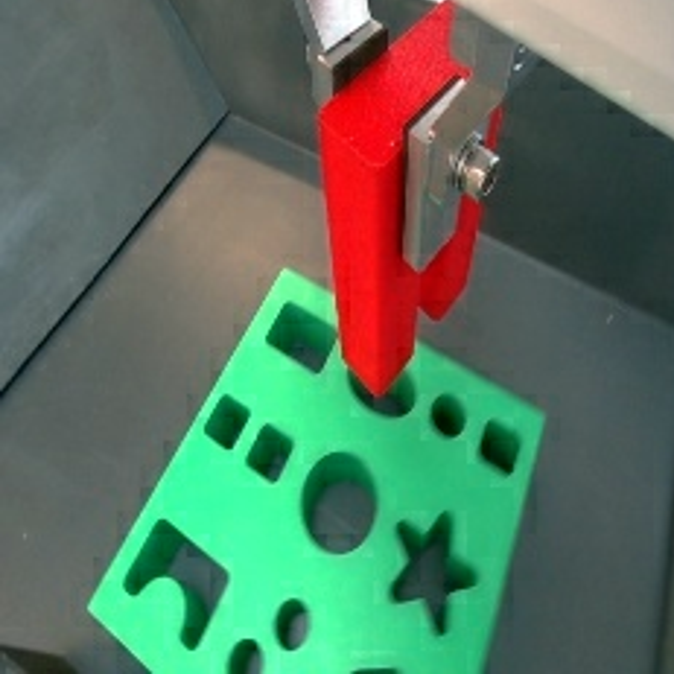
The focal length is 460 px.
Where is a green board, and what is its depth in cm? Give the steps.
Pixel: (442, 465)
Edge pixels: (181, 447), (490, 623)
Size in the image = √((490 − 181)² + (623 − 447)²) = 356 px
True size ≈ 22.5 cm
Distance = focal length × true size ÷ size in the image = 460 × 22.5 ÷ 356 = 29.1 cm
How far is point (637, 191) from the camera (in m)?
0.361
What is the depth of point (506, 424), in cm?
32.7
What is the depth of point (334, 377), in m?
0.347
